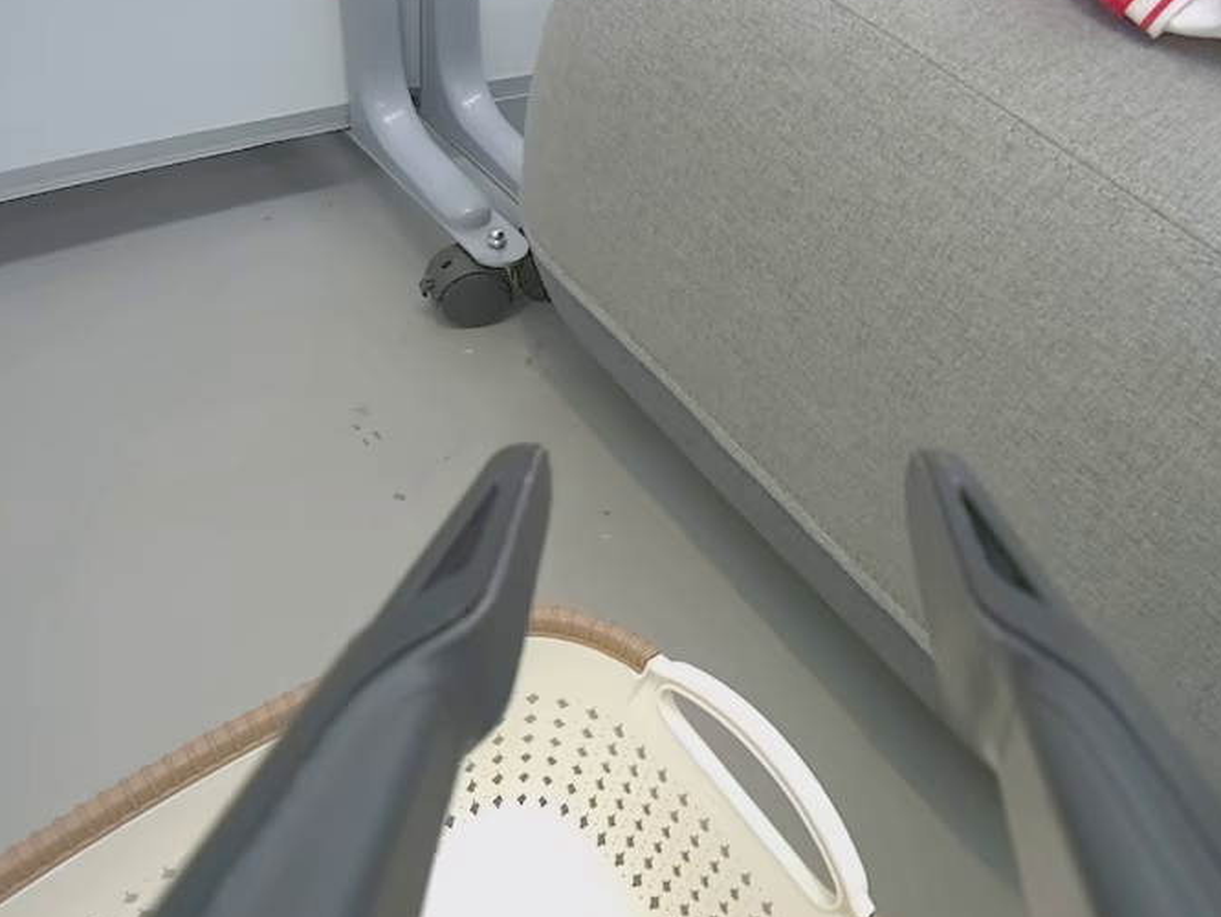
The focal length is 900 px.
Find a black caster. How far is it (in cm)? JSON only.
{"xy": [468, 288], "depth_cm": 63.8}
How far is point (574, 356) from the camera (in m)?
0.659
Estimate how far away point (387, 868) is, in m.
0.062
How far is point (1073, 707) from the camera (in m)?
0.074
